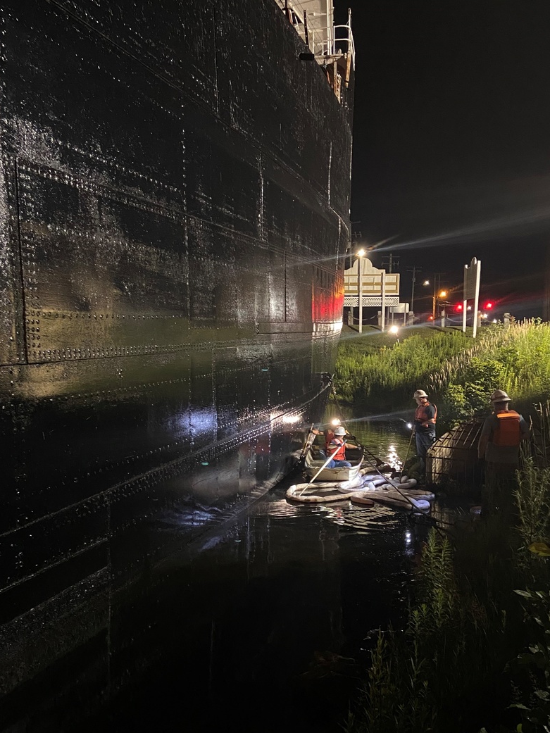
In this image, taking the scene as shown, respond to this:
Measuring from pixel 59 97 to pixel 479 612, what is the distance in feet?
16.8

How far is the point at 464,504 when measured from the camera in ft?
28.6

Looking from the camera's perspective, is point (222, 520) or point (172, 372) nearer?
point (172, 372)

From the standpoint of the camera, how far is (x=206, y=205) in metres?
6.05

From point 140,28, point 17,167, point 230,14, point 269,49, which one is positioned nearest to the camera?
point 17,167

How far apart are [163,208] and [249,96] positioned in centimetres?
281

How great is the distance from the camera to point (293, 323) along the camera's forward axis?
9.58 metres

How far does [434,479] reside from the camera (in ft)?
31.1

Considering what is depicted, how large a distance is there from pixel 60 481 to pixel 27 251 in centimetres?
161

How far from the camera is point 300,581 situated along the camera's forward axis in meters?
6.39

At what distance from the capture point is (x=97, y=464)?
4354 mm

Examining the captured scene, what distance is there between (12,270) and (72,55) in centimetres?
173

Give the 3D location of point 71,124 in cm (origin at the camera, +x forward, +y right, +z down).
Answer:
(410, -147, -175)

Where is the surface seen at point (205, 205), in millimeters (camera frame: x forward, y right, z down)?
(6036, -742, -1734)

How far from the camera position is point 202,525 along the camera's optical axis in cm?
626

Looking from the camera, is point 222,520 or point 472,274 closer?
point 222,520

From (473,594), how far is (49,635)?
363 centimetres

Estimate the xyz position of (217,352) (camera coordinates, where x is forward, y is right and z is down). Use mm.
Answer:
(6464, -674, -157)

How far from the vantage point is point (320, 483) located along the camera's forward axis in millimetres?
9647

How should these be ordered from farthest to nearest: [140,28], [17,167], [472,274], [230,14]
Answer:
[472,274], [230,14], [140,28], [17,167]

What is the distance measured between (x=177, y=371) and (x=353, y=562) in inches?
134

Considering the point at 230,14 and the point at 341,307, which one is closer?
the point at 230,14

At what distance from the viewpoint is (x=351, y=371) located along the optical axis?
21.1 m
